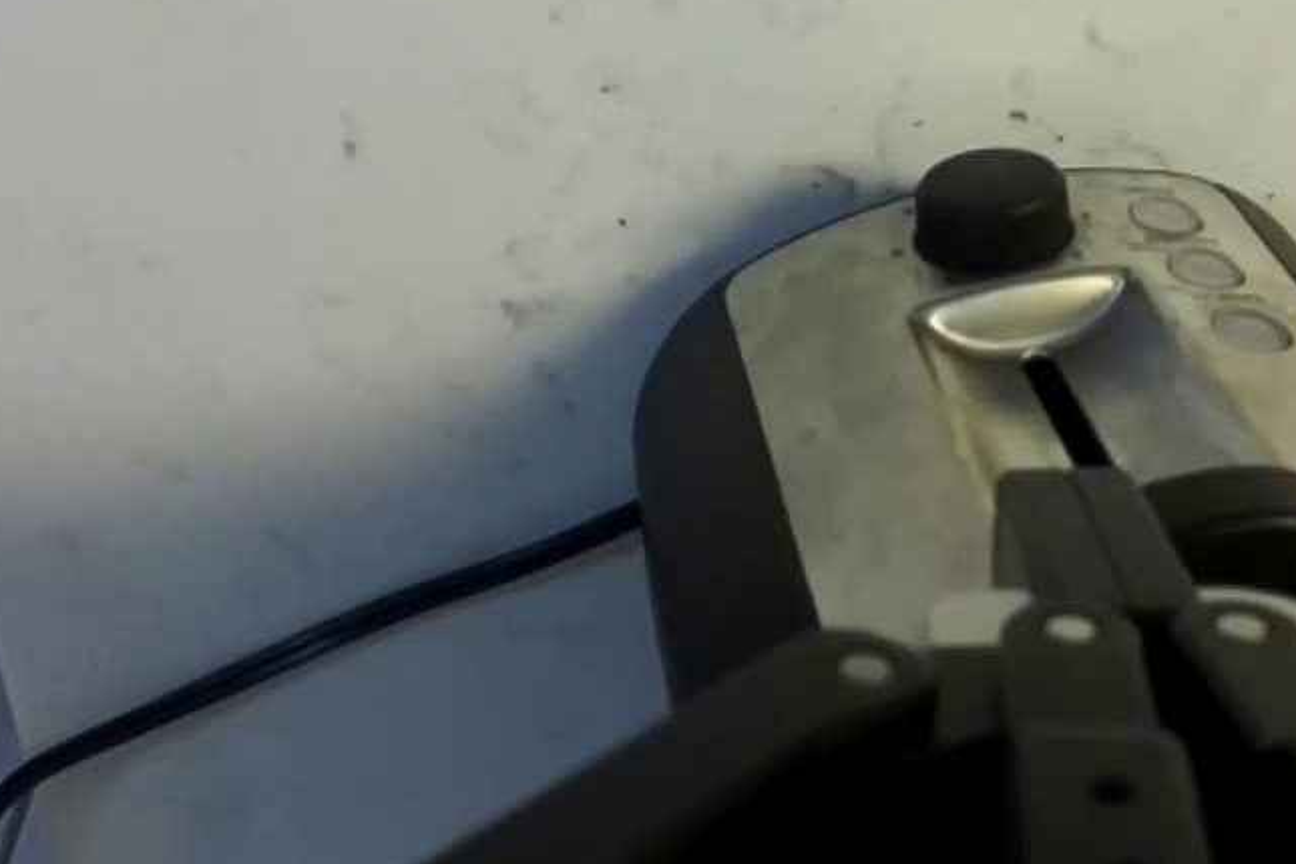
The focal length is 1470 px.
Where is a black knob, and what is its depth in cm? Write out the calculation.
Location: (995, 213)
Edge pixels: (915, 213), (1071, 213)
Apparent size = 1071 − 915 = 156 px
Real size ≈ 2.8 cm
Depth = focal length × real size / apparent size = 1470 × 2.8 / 156 = 26.4 cm
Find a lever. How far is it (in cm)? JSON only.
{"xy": [1262, 523], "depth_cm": 20.3}
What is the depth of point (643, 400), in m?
0.298
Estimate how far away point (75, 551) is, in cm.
32.3
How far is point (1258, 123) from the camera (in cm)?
31.1
